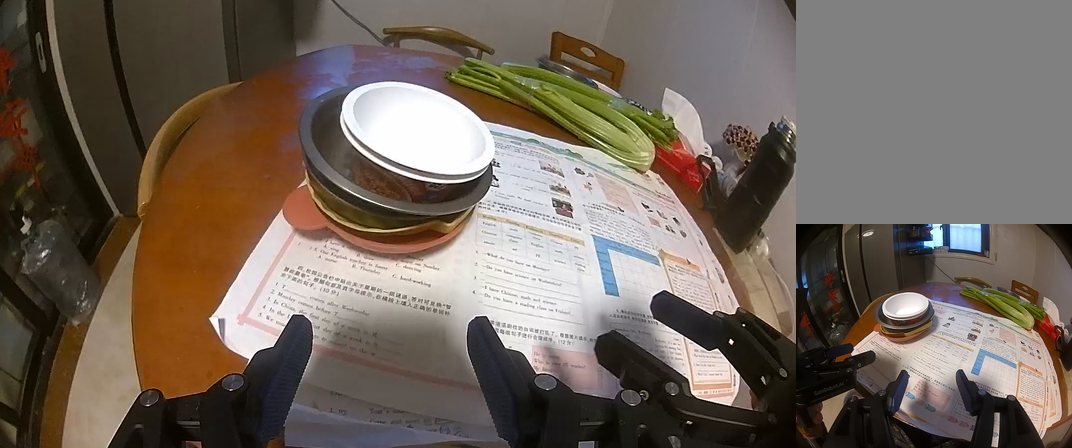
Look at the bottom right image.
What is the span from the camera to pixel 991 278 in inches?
40.04

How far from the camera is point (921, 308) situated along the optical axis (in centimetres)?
21.6

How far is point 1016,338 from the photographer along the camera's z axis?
0.260 meters

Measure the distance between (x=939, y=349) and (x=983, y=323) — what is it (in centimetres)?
18.3

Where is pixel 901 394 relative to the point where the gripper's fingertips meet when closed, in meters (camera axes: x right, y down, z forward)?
(-0.031, 0.011, -0.040)

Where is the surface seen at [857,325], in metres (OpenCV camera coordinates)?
(-0.285, -0.072, 0.323)

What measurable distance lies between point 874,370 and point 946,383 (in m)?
0.149

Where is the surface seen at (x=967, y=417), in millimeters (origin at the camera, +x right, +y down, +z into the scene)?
(55, 117, 132)

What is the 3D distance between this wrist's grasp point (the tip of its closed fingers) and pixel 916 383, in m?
0.067

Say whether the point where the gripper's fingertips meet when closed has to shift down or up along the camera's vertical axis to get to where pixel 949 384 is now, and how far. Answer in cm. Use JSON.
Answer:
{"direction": "down", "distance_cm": 3.5}

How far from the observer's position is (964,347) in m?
0.239

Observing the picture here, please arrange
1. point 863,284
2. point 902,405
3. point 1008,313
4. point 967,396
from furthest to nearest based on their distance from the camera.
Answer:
1. point 863,284
2. point 1008,313
3. point 902,405
4. point 967,396

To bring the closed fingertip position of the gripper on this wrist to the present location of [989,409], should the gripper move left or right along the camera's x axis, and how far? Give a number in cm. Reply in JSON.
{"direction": "right", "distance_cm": 3.6}

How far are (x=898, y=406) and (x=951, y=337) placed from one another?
21.4 centimetres

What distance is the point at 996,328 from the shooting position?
0.949ft

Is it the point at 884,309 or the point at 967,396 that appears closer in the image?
the point at 967,396

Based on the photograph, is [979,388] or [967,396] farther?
[979,388]

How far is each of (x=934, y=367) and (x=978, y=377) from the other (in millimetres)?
89

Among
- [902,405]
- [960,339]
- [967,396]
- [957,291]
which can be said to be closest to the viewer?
[967,396]

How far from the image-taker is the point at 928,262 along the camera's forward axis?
1134 mm

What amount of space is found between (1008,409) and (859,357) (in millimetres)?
162

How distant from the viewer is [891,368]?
0.200 m

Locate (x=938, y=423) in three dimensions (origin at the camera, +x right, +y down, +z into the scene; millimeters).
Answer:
(8, 121, 130)

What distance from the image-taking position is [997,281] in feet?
3.301

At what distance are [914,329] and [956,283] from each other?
1350mm

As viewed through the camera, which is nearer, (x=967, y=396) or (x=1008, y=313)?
(x=967, y=396)

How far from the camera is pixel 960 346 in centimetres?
24.1
